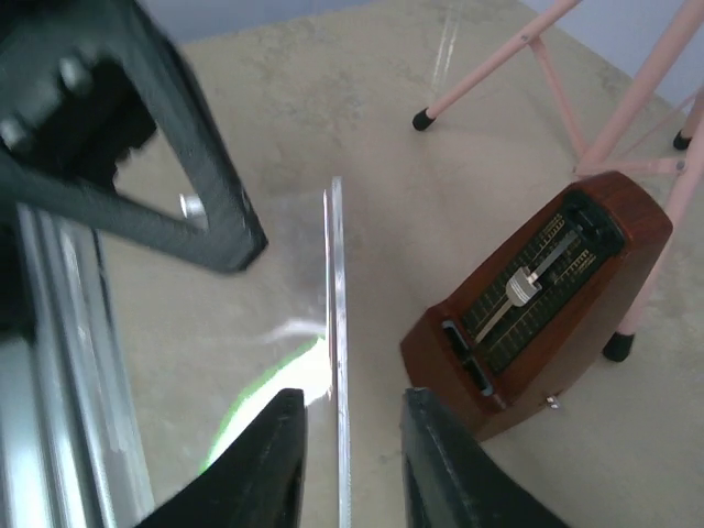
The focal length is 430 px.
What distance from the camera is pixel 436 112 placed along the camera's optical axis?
1.541 ft

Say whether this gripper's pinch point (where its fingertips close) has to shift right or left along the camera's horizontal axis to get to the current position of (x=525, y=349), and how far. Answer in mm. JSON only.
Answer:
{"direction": "right", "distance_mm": 93}

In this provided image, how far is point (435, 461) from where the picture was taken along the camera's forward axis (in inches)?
2.47

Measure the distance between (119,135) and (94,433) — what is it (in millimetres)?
253

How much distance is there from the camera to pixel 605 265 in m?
0.180

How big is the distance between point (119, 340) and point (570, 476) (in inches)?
13.83

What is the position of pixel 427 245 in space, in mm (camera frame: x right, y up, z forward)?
(71, 15, 407)

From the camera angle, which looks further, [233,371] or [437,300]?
[437,300]

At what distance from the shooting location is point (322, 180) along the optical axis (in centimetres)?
44.7

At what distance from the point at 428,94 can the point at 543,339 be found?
0.407m

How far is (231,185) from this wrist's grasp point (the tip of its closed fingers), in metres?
0.068

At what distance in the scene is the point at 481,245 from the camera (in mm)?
410

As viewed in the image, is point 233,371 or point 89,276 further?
point 89,276

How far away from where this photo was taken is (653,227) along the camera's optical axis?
0.566ft

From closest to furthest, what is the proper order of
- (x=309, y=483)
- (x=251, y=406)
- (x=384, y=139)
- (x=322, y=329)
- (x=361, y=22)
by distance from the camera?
(x=309, y=483)
(x=251, y=406)
(x=322, y=329)
(x=384, y=139)
(x=361, y=22)

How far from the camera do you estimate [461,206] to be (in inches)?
17.20

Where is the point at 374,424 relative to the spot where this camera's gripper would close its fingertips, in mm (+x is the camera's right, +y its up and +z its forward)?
(16, -85, 218)

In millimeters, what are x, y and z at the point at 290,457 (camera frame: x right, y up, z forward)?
(-11, -35, 77)

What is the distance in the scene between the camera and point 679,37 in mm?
308

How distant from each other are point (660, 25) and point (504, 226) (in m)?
0.370

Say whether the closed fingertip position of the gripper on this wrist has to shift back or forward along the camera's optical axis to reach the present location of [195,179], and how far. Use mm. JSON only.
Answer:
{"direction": "forward", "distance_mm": 20}

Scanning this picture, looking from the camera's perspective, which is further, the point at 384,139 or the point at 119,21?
the point at 384,139

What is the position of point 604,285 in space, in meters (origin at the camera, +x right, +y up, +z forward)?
(0.108, -0.010, 0.183)

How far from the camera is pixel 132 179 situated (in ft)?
1.419

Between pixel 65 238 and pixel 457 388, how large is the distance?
1.216 ft

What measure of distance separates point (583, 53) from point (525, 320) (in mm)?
568

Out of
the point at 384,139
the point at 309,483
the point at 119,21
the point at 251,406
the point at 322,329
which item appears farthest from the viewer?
the point at 384,139
